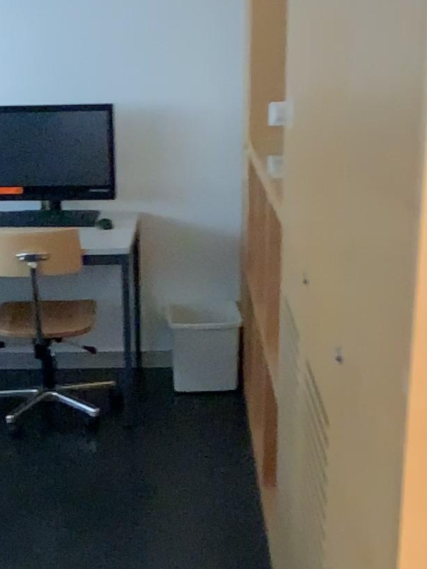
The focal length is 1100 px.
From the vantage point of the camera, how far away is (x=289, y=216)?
2.32 metres

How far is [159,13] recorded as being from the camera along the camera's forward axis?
4.79 meters

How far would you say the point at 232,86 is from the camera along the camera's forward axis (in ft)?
16.0

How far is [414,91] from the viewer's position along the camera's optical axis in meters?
1.21

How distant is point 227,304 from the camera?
490cm

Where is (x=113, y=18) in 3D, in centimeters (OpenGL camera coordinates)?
(-43, 112, -478)

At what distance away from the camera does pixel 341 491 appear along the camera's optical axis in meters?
1.92

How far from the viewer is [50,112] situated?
4698 millimetres

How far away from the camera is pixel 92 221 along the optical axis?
4.62 meters

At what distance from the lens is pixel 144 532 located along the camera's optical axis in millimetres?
3423
